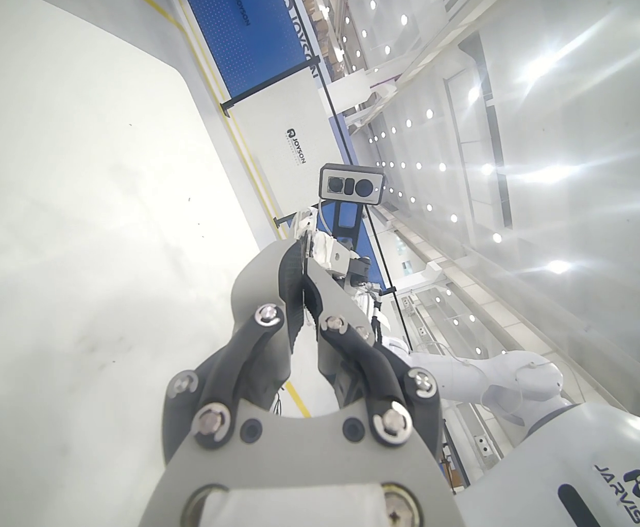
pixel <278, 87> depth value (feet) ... 8.1
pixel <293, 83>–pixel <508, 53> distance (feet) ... 9.4
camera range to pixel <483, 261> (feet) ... 17.4
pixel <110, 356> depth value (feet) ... 0.7
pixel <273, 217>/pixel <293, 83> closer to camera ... pixel <293, 83>
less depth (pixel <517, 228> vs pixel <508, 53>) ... pixel <508, 53>
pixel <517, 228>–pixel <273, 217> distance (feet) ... 13.3
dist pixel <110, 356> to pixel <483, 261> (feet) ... 20.6
